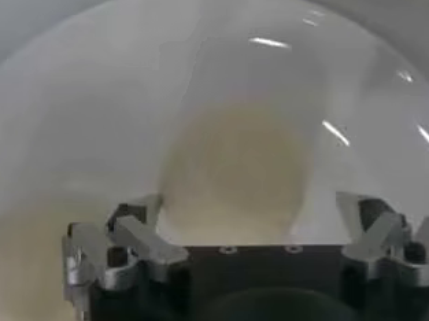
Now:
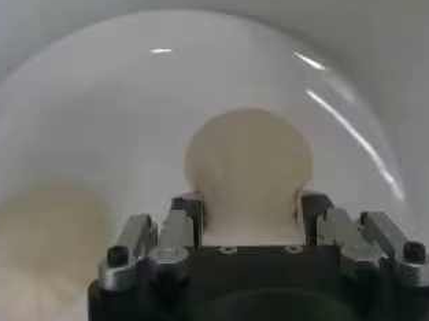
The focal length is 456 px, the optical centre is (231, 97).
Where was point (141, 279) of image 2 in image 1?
on the gripper
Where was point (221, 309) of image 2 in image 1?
on the gripper
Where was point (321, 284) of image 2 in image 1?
on the gripper
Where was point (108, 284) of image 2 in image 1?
on the gripper
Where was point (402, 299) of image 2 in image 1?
on the gripper
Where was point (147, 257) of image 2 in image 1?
on the gripper
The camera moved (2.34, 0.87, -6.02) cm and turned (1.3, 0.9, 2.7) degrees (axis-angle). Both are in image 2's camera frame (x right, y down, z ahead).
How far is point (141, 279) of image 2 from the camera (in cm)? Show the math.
Same point in image 1: it moves with the camera, so can't triangulate
Estimated depth ≈ 14.7 cm
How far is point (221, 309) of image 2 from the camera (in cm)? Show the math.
Same point in image 1: it moves with the camera, so can't triangulate
Estimated depth ≈ 12.8 cm
